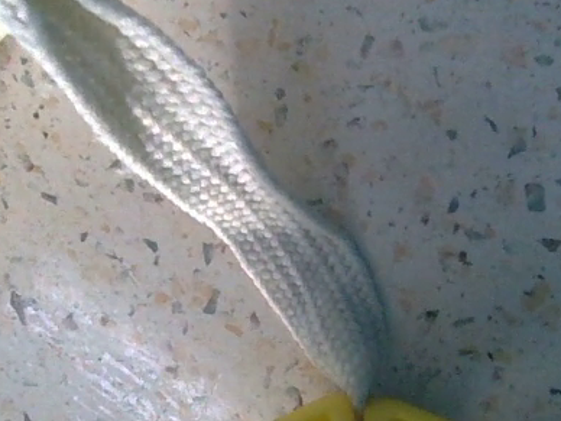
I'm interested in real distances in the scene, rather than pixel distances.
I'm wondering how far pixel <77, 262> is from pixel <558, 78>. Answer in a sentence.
In the real scene, pixel <558, 78> and pixel <77, 262> are separated by 8.7 cm, point to point.
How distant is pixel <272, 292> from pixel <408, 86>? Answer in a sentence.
distance from pixel <408, 86> to pixel <272, 292> is roughly 4.0 cm
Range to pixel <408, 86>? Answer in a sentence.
The distance from the camera to pixel <408, 86> comes out to 8.8 cm.
